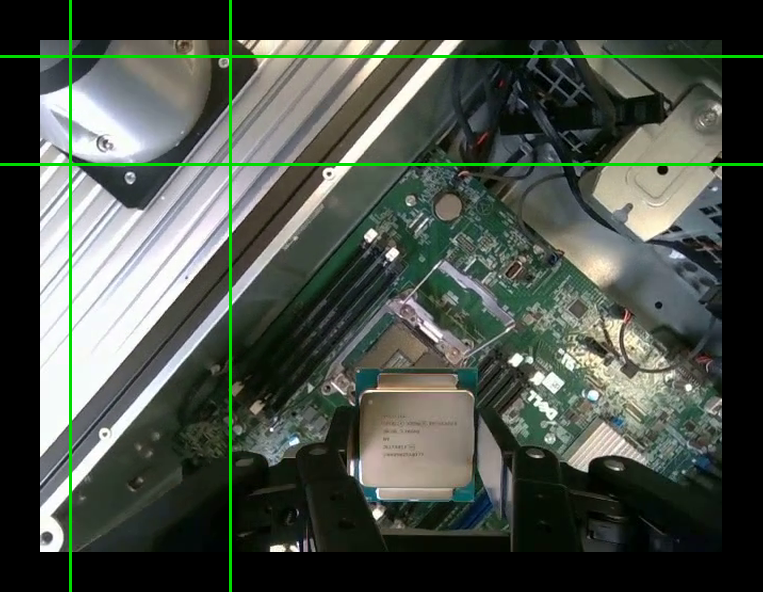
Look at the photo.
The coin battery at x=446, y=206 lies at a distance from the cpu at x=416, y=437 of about 20.6 cm.
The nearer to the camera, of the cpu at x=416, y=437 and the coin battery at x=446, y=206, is the cpu.
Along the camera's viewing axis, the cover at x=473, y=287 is 30.9 cm out.
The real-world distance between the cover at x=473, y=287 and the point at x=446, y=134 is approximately 11.9 cm.
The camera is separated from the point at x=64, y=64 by 24.0 cm.
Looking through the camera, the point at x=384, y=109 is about 16.1 cm away.
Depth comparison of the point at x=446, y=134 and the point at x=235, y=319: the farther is the point at x=446, y=134.
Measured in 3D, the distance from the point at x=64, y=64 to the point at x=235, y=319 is 17.6 cm.
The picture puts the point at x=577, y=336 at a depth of 30.8 cm.
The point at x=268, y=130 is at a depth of 33.8 cm.
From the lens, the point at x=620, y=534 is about 9.2 cm away.
